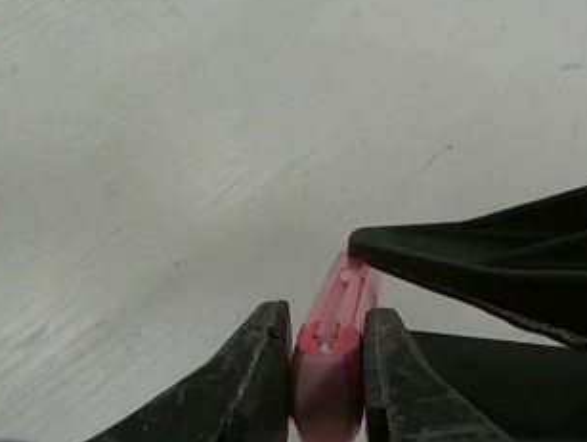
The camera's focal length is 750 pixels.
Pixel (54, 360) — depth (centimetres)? approx. 29.1 cm
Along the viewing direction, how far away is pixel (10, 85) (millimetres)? approx. 279 mm
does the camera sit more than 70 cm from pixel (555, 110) nope
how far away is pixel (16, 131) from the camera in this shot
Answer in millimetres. approx. 281 mm
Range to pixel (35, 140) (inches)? approx. 11.2 in
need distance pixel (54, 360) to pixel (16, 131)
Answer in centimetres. approx. 8.7 cm
